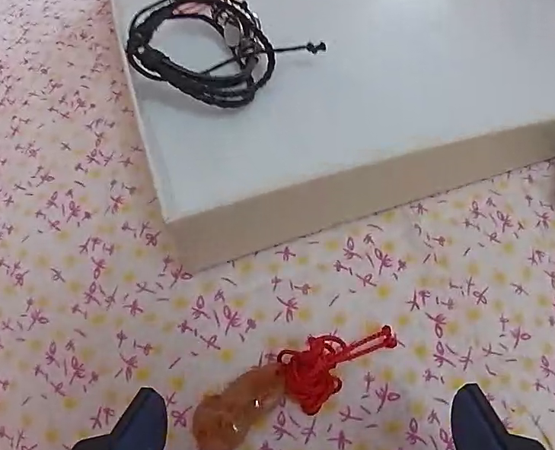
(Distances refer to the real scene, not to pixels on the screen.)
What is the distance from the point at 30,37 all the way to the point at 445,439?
1.022ft

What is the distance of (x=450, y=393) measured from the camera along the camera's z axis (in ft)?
0.445

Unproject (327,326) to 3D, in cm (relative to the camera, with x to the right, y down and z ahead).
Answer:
(1.6, 3.3, 15.0)

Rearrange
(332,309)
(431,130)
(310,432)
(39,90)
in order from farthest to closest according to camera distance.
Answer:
1. (39,90)
2. (431,130)
3. (332,309)
4. (310,432)

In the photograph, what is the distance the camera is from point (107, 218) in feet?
0.577

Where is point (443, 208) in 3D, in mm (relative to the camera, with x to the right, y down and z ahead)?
(63, -7, 173)

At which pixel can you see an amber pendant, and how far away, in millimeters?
[232,417], 131 millimeters

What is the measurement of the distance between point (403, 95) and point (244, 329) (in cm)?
12.9

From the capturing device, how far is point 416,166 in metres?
0.151

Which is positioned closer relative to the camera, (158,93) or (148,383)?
(148,383)

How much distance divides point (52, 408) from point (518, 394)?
0.156m

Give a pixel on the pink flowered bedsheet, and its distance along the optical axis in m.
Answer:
[4, 246], 0.171 m

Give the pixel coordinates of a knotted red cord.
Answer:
[320, 372]

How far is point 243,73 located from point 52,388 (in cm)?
14.7

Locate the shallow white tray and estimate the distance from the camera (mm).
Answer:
(460, 155), 155 mm

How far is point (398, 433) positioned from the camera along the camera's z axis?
0.130 m

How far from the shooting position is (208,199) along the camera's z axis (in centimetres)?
17.7

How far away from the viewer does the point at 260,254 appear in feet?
0.542

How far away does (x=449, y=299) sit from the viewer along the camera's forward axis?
153 mm

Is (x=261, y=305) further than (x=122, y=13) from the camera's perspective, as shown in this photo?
No

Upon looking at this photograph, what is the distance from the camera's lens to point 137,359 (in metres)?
0.146
